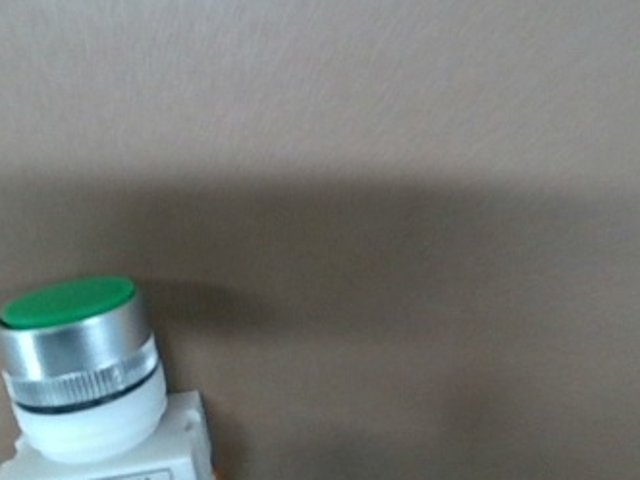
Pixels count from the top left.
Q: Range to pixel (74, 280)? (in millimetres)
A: 137 millimetres
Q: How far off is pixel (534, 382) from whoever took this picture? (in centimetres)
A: 15.3 centimetres
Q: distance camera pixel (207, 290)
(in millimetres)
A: 140 millimetres
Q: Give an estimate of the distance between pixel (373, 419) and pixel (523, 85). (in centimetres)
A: 6.9 centimetres
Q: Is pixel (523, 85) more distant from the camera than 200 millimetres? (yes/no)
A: no
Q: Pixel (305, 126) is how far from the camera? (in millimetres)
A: 135 millimetres
